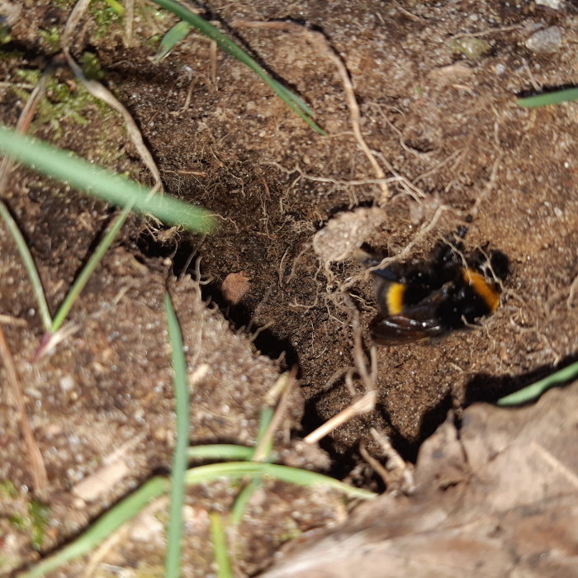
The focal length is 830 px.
**Question:** I want the one farther from the camera, the small pebble at pixel (545, 40) or the green grass blade at pixel (271, 471). Reply in plain English.
**Answer:** The small pebble is the farther one.

**Question:** What distance is the dry grass stem at pixel (347, 87) from the camera at? Reply in plain English.
**Answer:** Around 12.1 cm.

**Question:** In the actual world, the green grass blade at pixel (271, 471) is how far from the small pebble at pixel (545, 40)? Reply in plain English.
**Answer:** Just about 7.4 cm.

